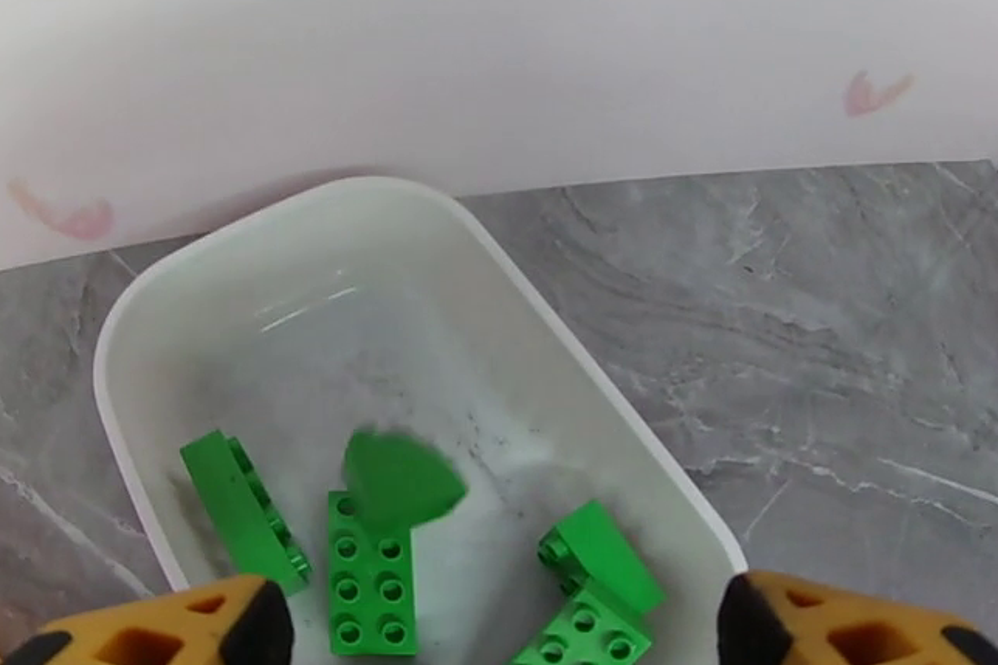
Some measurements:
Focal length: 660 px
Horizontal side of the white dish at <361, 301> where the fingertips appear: right
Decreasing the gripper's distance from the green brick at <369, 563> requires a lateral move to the left.
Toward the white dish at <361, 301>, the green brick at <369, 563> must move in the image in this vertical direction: up.
